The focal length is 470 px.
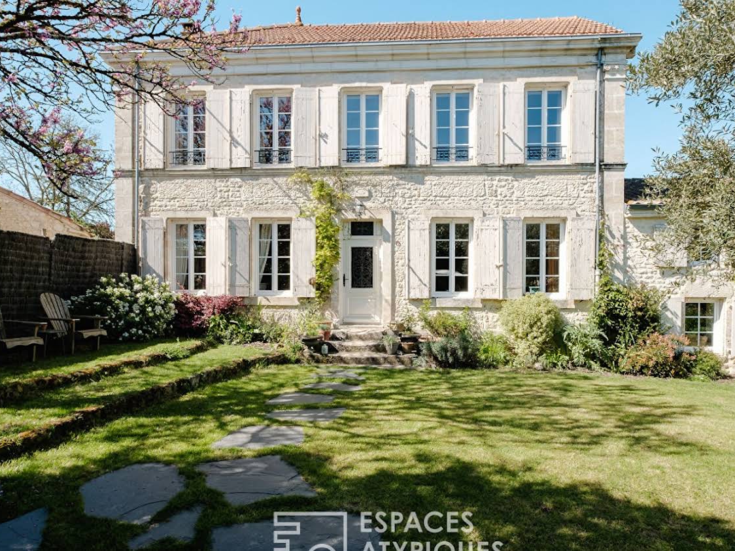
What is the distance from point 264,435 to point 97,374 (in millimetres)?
2879

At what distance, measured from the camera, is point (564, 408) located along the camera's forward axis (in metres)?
5.46

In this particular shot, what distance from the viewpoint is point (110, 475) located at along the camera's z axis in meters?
3.29

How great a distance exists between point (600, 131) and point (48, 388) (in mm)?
10032

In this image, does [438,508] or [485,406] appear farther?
[485,406]

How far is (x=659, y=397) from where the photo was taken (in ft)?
20.5

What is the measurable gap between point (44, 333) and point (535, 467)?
23.0ft

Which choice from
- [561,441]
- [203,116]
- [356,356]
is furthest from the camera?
[203,116]

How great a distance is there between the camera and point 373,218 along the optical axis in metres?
9.93

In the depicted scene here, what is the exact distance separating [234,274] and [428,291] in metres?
4.12

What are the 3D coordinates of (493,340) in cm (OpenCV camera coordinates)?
(248, 128, 916)

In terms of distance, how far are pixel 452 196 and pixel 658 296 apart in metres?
4.49

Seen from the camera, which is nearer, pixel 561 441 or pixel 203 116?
pixel 561 441

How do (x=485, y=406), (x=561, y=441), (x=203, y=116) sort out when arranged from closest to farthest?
(x=561, y=441) < (x=485, y=406) < (x=203, y=116)

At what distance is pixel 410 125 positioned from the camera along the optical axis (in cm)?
986

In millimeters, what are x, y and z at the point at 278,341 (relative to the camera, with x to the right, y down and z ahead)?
(-1749, 1302, 9429)

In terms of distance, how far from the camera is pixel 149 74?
10002 millimetres

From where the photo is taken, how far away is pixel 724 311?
9.17 metres

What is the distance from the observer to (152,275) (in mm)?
10072

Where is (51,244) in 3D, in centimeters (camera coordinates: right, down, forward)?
(-540, -54, 836)

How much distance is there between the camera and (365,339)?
9.21 metres

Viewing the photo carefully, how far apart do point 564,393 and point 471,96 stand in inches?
252
